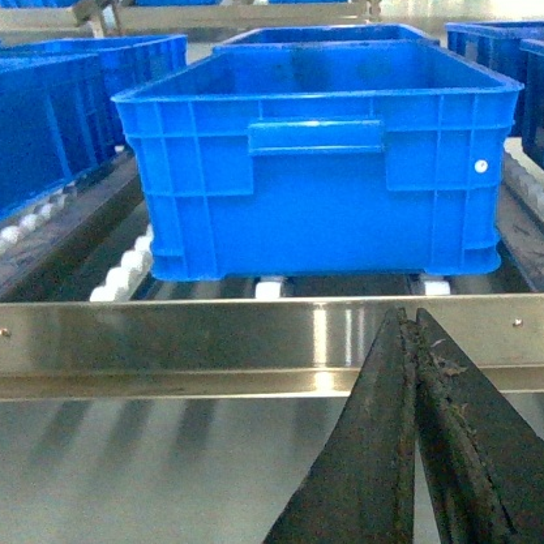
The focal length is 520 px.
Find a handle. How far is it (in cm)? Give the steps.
Position in the image: (355, 136)
Endpoints: (248, 138), (382, 135)
Size in the image = √((382 - 248)² + (138 - 135)²) = 134 px
Real size ≈ 9.8 cm
Depth = focal length · real size / size in the image = 520 · 9.8 / 134 = 38.0 cm
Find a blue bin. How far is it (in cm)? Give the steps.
Position in the image: (303, 158)
Endpoints: (138, 164), (501, 156)
Size in the image = √((501 - 138)² + (164 - 156)²) = 363 px
Real size ≈ 28.7 cm
Depth = focal length · real size / size in the image = 520 · 28.7 / 363 = 41.1 cm
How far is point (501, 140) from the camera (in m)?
0.40
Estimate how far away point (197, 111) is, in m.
0.38
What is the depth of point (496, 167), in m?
0.41
